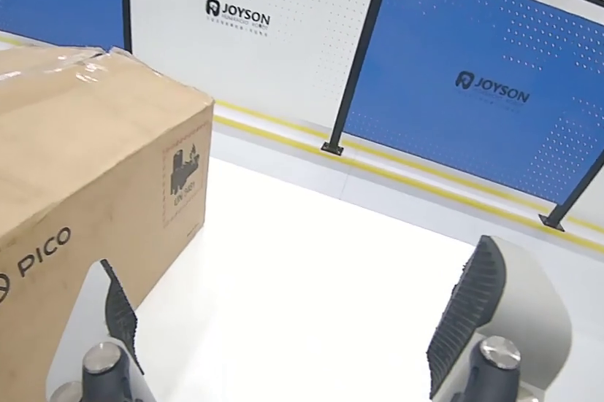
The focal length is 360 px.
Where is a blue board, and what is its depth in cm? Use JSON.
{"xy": [505, 87], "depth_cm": 188.9}
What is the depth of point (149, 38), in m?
2.298
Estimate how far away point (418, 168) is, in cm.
232.8
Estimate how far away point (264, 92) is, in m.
2.314
